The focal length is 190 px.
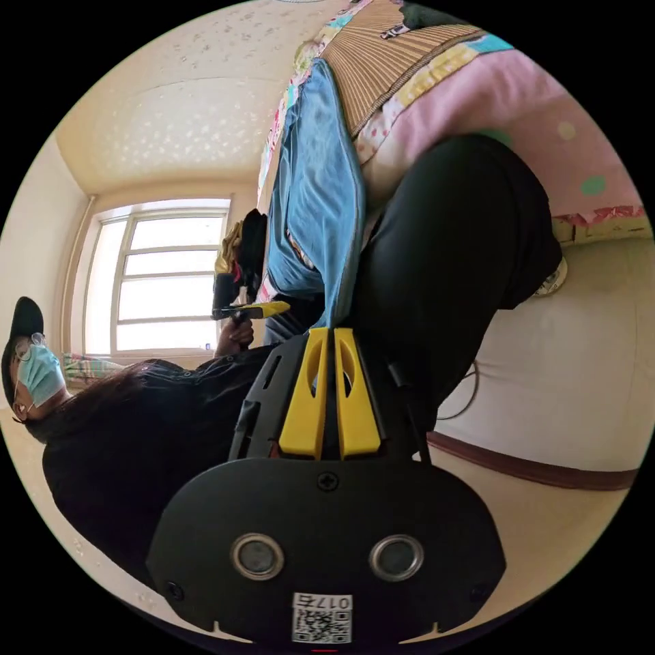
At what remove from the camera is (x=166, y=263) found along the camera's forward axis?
1729 mm

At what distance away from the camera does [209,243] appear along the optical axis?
6.435 ft

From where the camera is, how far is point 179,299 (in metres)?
1.835

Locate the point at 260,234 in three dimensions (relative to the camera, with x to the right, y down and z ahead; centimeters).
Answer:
(-36.5, -54.5, 90.9)

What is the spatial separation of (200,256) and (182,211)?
2.384 ft

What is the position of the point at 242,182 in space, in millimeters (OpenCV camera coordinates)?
(-1101, -1953, 1834)

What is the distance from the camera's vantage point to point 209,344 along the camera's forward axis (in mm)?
1939

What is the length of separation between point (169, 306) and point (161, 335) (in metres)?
0.350

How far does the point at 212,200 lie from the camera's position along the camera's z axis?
1736 millimetres

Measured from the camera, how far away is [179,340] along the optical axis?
1837mm

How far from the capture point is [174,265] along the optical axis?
1777mm

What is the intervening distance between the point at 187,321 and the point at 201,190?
5.418ft

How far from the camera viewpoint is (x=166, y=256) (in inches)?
67.94

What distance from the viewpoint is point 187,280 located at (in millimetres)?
1867

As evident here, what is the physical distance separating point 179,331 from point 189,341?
178mm

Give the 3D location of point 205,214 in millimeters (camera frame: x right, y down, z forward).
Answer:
(-1595, -1569, 1885)
